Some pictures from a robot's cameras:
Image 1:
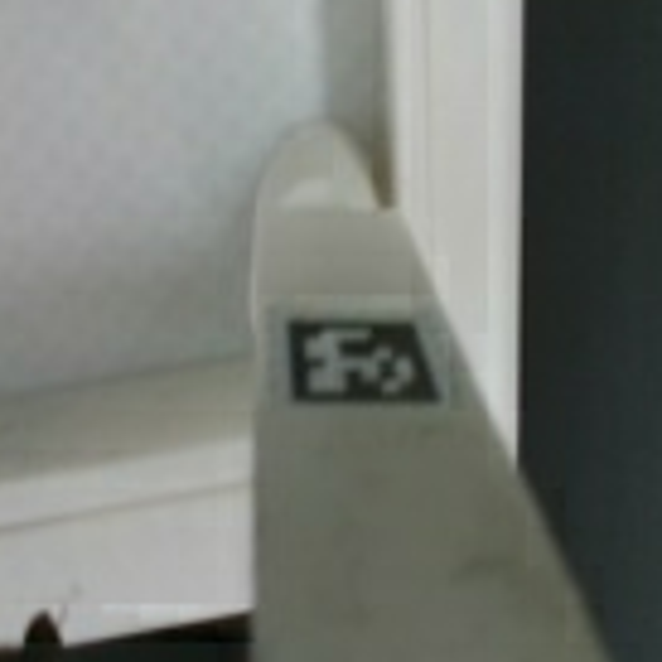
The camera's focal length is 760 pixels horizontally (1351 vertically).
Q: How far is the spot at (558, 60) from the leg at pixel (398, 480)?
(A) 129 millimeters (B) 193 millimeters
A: A
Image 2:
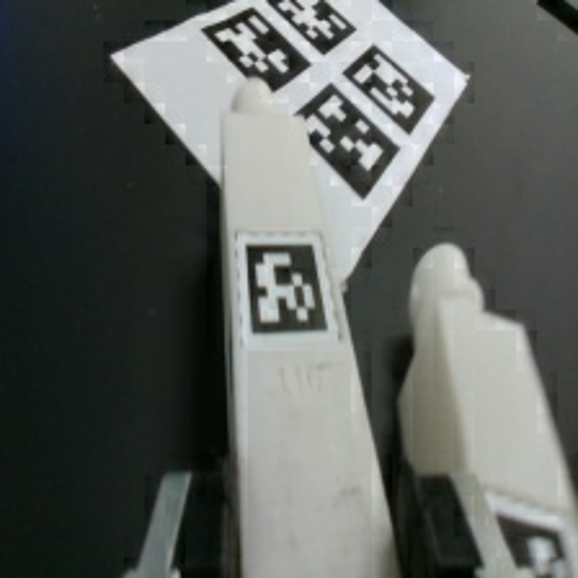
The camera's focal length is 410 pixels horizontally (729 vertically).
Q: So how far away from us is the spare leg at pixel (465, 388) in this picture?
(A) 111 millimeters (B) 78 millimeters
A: A
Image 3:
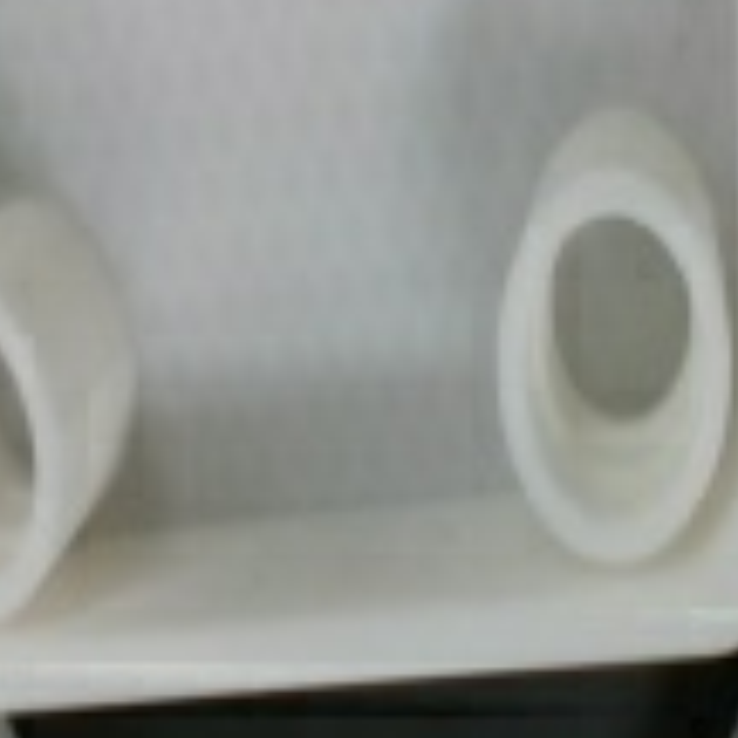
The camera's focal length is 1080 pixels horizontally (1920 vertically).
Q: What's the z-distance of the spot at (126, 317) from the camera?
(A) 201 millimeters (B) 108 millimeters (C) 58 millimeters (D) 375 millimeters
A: A
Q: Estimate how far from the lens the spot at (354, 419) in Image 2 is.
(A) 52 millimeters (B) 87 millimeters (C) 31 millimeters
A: B
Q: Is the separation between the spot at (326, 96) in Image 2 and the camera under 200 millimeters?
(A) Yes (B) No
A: B
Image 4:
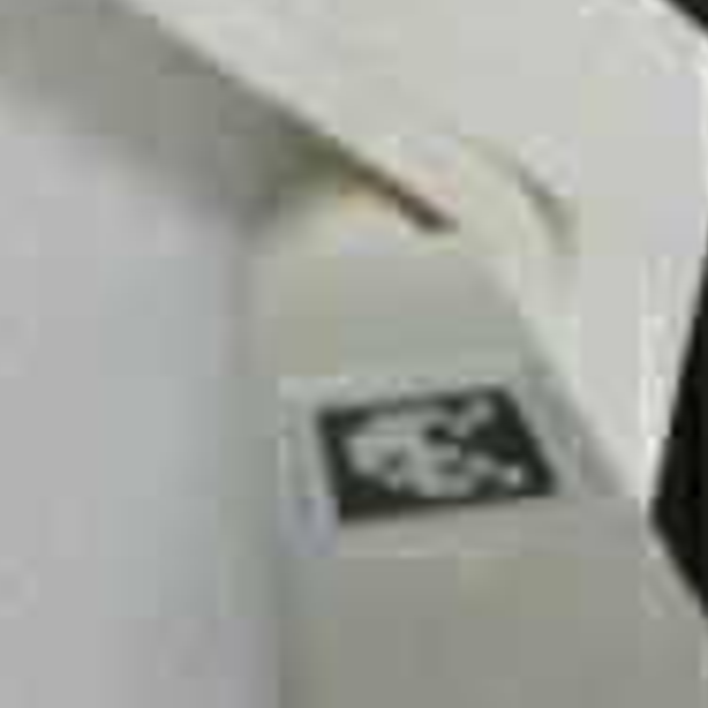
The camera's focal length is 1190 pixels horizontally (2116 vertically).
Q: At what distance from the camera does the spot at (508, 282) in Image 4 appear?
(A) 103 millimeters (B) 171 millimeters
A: B
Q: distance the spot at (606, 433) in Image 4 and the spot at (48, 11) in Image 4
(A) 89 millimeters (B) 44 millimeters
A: A
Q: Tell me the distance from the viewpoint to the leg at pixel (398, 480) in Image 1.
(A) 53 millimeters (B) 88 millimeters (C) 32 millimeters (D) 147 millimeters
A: B
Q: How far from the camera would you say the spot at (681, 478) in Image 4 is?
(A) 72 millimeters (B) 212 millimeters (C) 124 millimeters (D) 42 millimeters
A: B
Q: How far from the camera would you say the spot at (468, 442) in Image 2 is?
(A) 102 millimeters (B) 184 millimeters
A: A
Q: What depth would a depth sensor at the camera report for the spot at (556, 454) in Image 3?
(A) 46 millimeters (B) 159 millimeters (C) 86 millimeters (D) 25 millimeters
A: B
